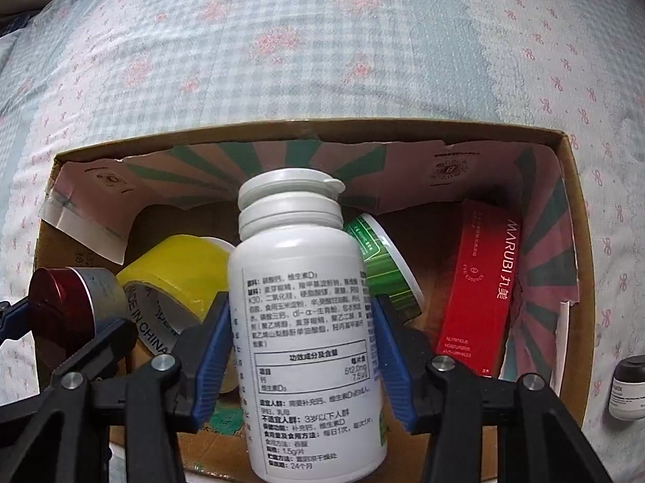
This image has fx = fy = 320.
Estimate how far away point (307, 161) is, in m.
0.166
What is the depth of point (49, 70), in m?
0.380
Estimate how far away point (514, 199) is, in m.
0.173
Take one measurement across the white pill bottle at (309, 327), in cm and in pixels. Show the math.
True span ≈ 4.4 cm
Edges: (233, 338), (371, 319)
Apparent span = √((371 - 233)² + (338 - 319)²) = 139 px
